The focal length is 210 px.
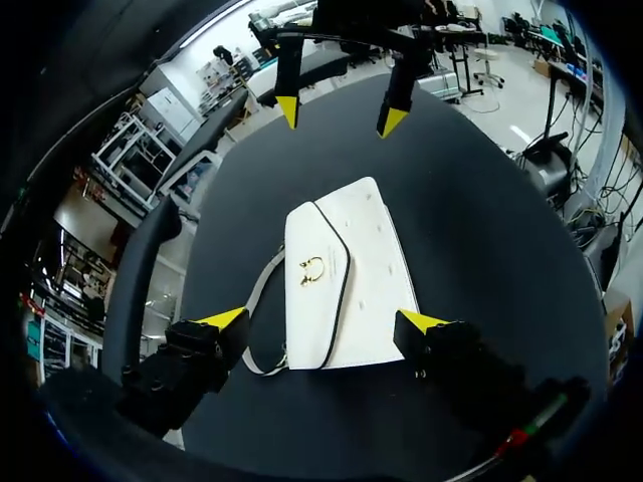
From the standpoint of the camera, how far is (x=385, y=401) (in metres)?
0.166

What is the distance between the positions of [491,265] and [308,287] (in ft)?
0.685

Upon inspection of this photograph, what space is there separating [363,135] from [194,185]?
3.637m

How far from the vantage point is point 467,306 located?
0.178m

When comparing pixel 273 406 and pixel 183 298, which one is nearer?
pixel 273 406

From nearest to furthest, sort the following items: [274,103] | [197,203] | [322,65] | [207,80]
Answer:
1. [322,65]
2. [274,103]
3. [197,203]
4. [207,80]

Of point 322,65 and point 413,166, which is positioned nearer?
point 413,166

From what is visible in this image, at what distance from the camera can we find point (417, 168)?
0.298m

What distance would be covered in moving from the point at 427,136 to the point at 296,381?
0.439 metres

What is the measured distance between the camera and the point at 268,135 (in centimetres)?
63.6

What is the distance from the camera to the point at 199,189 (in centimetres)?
294.9

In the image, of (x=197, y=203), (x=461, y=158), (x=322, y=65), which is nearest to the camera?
(x=461, y=158)

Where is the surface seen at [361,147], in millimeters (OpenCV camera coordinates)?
(78, -180, 384)

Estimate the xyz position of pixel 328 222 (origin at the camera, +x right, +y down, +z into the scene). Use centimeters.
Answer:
(0.8, -1.9, 24.3)

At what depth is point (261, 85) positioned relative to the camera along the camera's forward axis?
47.02 inches

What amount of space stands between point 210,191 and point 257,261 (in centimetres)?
41.7

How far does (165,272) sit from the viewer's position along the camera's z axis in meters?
1.933

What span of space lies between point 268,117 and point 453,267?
155.22 inches

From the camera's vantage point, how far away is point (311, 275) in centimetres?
21.7

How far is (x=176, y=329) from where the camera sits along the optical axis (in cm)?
6.3

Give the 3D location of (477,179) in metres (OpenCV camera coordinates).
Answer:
(0.227, -0.087, 0.239)

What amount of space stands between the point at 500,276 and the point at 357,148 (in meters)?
0.334

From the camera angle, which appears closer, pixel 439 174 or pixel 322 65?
pixel 439 174
